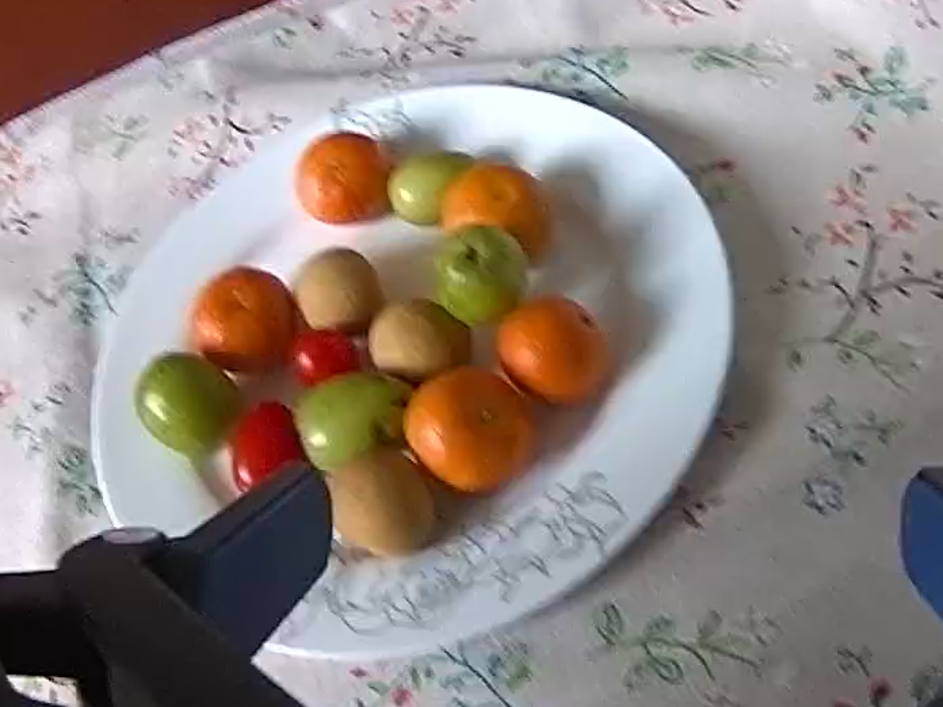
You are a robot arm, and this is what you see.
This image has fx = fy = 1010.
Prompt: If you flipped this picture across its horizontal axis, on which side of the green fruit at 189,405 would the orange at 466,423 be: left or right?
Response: right

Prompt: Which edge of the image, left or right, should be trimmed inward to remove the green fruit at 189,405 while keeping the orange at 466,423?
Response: left

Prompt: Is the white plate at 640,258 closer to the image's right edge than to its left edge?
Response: yes

